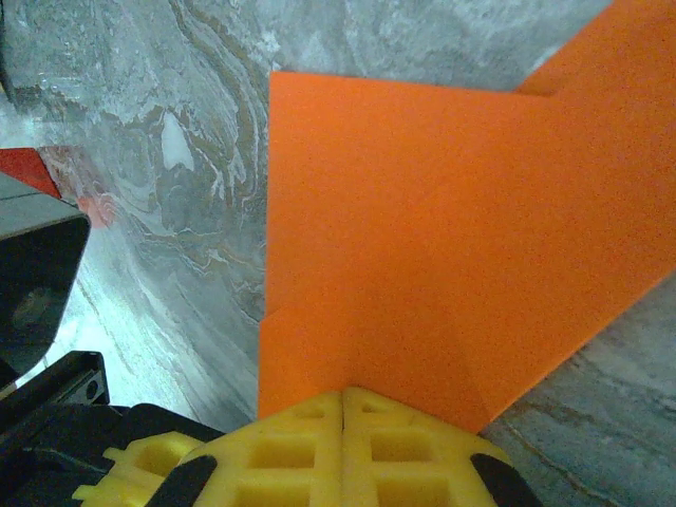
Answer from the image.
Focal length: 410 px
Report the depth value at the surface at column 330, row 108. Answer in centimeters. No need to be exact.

It's roughly 8 centimeters from the lens.

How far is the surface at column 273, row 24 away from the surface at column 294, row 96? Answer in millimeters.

Estimated: 16 millimeters.

